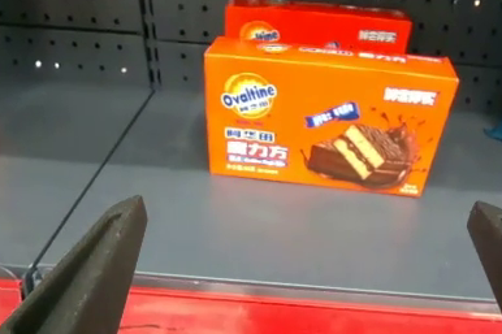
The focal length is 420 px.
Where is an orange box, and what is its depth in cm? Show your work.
Pixel: (327, 116)
Endpoints: (207, 104), (442, 128)
Apparent span = √((442 − 207)² + (128 − 104)²) = 236 px
True span ≈ 15.4 cm
Distance = focal length × true span ÷ apparent span = 420 × 15.4 ÷ 236 = 27.4 cm
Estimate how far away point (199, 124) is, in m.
0.375
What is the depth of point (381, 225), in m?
0.287
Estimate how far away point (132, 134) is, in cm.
35.8
